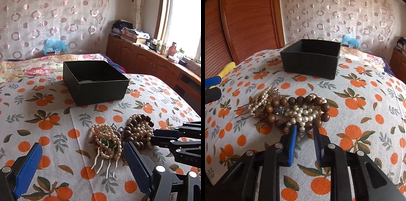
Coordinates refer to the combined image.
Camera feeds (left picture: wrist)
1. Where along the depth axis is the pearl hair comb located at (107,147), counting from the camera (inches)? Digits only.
7.2
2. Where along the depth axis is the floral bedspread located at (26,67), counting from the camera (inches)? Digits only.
40.8
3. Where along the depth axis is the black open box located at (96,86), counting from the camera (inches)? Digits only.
10.0
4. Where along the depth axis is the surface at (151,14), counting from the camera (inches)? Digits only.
64.6
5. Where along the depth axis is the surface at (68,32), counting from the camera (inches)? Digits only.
71.9
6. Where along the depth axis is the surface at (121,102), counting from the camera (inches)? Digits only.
12.3
